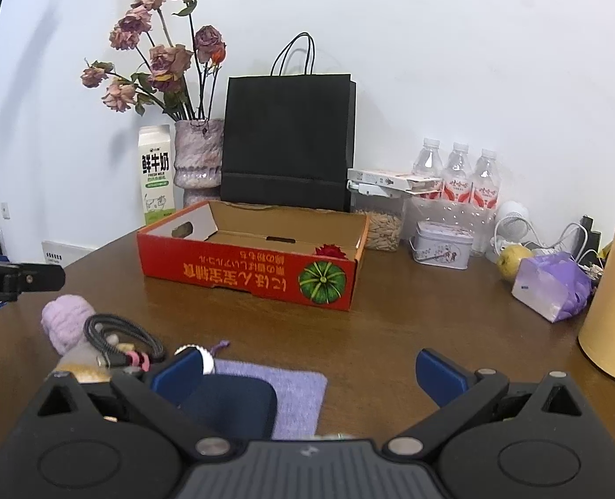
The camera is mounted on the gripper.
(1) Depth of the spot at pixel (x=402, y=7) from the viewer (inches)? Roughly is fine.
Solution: It's roughly 21 in from the lens.
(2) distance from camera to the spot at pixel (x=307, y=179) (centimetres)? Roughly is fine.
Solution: 59 cm or so.
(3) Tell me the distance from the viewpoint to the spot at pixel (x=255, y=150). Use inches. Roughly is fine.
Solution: I'd say 24 in.
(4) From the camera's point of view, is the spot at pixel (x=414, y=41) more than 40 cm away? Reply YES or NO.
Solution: YES
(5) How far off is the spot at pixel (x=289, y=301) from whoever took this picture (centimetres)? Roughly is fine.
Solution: That's 42 cm.
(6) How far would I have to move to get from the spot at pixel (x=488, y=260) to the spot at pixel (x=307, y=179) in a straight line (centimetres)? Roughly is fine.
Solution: The distance is about 40 cm.
